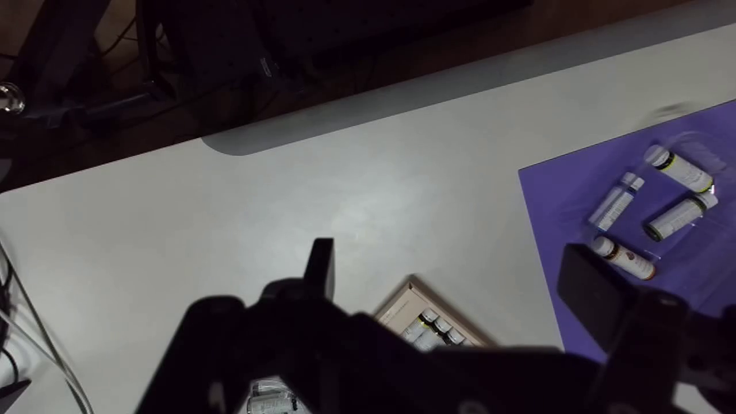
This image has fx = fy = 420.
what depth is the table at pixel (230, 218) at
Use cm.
54.7 centimeters
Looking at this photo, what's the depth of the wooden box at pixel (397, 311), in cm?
54.7 centimeters
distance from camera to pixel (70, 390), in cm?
62.0 centimeters
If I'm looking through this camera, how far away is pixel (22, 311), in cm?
58.8 centimeters
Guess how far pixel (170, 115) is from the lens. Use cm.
129.7 centimeters
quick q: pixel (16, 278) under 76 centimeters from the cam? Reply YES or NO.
YES
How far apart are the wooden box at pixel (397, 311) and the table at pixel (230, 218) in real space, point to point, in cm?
24.7 centimeters
